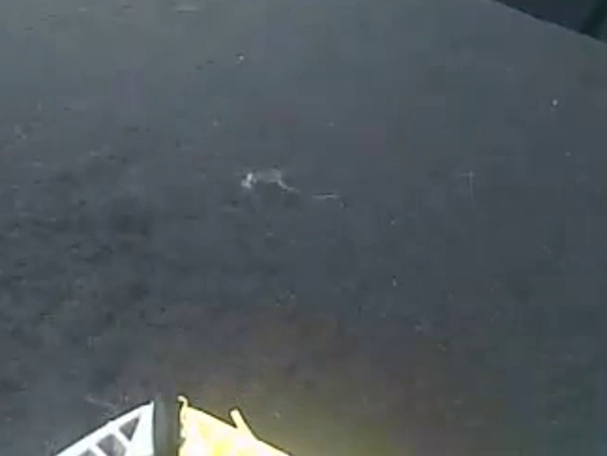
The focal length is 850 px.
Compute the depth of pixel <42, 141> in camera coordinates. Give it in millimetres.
Close to 349 millimetres.
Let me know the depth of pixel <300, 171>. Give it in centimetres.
Estimated at 36.0 centimetres.
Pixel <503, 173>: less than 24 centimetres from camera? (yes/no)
No.
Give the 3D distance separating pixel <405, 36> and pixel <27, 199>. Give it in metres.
Looks like 0.218 metres.
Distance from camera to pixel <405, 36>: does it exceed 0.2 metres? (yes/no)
Yes.
